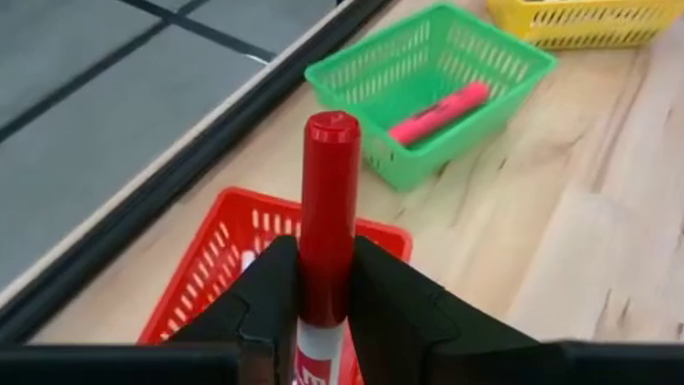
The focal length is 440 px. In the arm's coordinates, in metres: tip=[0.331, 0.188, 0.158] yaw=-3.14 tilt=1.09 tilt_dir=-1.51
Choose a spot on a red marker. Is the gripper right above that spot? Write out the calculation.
Red marker: pixel (329, 218)
Going straight down, the gripper lands at: (324, 256)
Error right in the image ≈ 0.002 m
Error up in the image ≈ -0.007 m (measured in the arm's xy plane; from this camera angle, the point appears above the landing spot)
Image right, in the arm's axes = (cos(yaw), sin(yaw)) = (cos(-3.14), sin(-3.14)) = (-1.000, -0.002)
Image up, in the arm's axes = (-sin(yaw), cos(yaw)) = (0.002, -1.000)
Move = error right × image right + error up × image up = 0.002 × (-1.000, -0.002) + (-0.007) × (0.002, -1.000) = (-0.002, 0.007) m
Goal = tip + move = (0.331, 0.188) + (-0.002, 0.007) = (0.329, 0.195) m
Distance to move = √((-0.002)² + 0.007²) = 0.007 m
Lined up (within 0.02 m)? 0.007 < 0.02, so yes
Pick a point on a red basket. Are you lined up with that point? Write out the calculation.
Red basket: pixel (201, 288)
Going straight down, the gripper lands at: (324, 256)
Error right in the image ≈ -0.071 m
Error up in the image ≈ 0.064 m (measured in the arm's xy plane; from this camera angle, the point appears below the landing spot)
Image right, in the arm's axes = (cos(yaw), sin(yaw)) = (cos(-3.14), sin(-3.14)) = (-1.000, -0.002)
Image up, in the arm's axes = (-sin(yaw), cos(yaw)) = (0.002, -1.000)
Move = error right × image right + error up × image up = -0.071 × (-1.000, -0.002) + 0.064 × (0.002, -1.000) = (0.071, -0.064) m
Goal = tip + move = (0.331, 0.188) + (0.071, -0.064) = (0.402, 0.124) m
Distance to move = √(0.071² + (-0.064)²) = 0.096 m
Lined up (within 0.02 m)? 0.096 ≥ 0.02, so no
